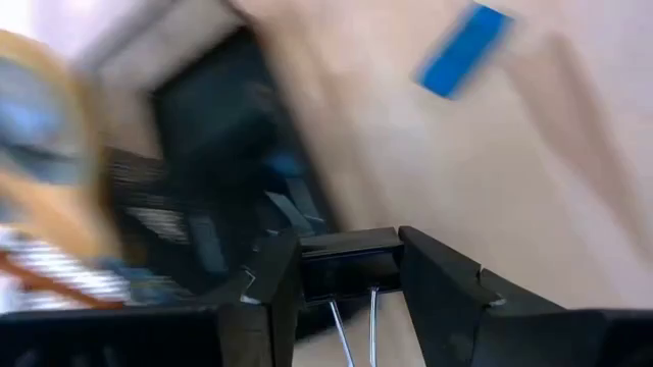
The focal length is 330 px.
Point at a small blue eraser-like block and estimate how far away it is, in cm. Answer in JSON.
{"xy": [452, 65], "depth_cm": 17.8}
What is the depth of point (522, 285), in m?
0.152
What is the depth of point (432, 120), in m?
0.178
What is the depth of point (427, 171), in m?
0.175
